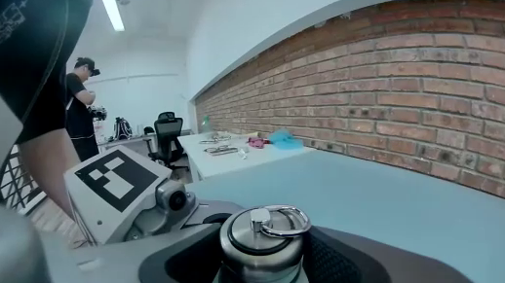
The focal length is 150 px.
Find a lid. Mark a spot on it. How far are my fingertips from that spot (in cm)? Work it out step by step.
Where the fingertips would meet: at (255, 231), depth: about 10.7 cm
Lid: at (247, 235), depth: about 7.9 cm
Forward = object depth - fingertip depth = 7.9 - 10.7 = -2.8 cm
Right of the fingertips: about -0.3 cm
Down from the fingertips: about -1.1 cm
Distance = sqrt(forward^2 + right^2 + down^2) = sqrt((-2.8)^2 + (-0.3)^2 + (-1.1)^2) = 3.0 cm
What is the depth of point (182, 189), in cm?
12.9
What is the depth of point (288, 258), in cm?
7.3
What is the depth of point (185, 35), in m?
2.679
